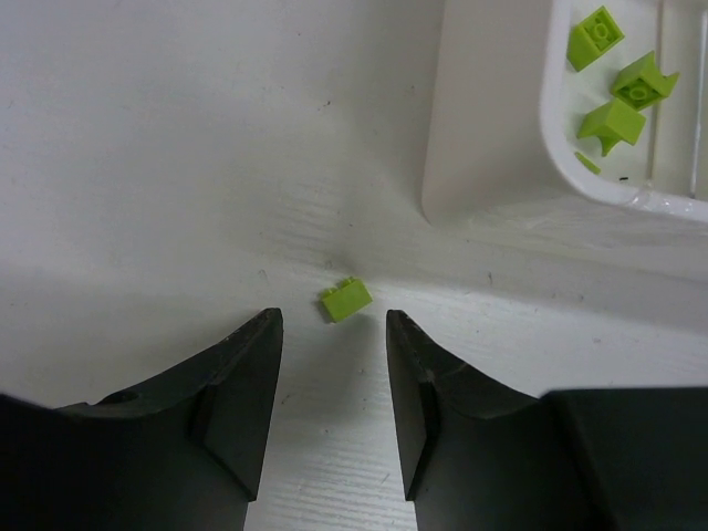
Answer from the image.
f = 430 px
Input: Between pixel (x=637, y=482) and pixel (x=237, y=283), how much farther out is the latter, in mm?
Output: 121 millimeters.
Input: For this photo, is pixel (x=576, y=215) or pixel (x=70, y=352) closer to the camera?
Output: Pixel (x=576, y=215).
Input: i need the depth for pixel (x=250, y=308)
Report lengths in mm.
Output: 152 millimeters.
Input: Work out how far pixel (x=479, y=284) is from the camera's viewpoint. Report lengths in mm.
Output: 172 millimeters.
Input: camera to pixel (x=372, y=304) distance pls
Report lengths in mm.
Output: 162 millimeters.
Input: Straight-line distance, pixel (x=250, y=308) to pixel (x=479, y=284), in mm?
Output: 89 millimeters.
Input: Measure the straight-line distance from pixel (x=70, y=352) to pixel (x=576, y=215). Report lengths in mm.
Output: 153 millimeters.
